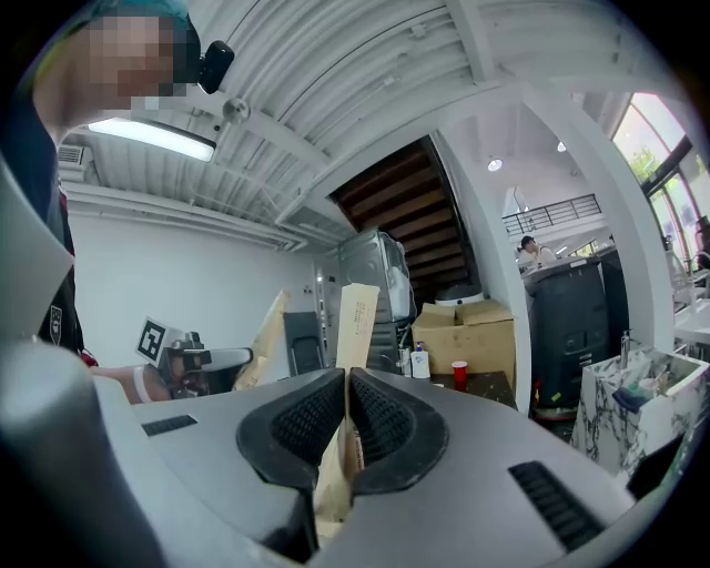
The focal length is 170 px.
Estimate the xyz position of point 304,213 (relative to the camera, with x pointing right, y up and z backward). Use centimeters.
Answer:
(-75.9, 107.6, -239.3)

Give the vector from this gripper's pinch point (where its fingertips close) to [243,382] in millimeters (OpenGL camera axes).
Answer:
(-157, -93, -94)

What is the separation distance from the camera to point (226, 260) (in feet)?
6.794

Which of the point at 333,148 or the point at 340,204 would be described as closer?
the point at 333,148

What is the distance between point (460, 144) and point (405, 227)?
49.32 inches

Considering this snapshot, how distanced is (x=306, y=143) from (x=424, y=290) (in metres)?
2.618

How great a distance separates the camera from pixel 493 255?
96.6 cm

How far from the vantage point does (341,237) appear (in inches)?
110.57

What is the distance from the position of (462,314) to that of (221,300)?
2.737m

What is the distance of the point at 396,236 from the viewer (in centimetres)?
222.2

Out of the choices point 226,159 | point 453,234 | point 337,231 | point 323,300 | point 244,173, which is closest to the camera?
point 226,159

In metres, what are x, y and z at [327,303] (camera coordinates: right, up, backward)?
(-0.513, -0.382, -3.209)

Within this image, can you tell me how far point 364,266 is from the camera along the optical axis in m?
1.462

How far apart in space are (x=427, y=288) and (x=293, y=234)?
2382 millimetres

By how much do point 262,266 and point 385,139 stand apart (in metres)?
2.367

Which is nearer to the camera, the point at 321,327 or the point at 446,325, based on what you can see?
the point at 446,325

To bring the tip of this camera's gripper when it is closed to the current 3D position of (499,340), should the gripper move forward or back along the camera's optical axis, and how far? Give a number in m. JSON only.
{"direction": "forward", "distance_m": 0.504}

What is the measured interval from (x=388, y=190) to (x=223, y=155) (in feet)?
6.077

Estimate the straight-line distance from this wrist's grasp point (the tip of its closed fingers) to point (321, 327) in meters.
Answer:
2.949

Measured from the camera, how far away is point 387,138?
1167 millimetres

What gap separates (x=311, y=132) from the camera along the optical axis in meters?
1.222

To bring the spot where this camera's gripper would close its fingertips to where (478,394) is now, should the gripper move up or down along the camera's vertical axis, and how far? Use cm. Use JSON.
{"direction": "down", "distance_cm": 38.4}

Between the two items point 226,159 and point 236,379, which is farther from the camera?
point 226,159

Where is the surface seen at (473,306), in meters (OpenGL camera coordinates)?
(0.819, -0.158, -1.007)

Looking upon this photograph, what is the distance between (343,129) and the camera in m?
1.227

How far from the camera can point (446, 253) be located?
2.203 metres

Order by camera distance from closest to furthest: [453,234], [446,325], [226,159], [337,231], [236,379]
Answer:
[236,379] < [446,325] < [226,159] < [453,234] < [337,231]
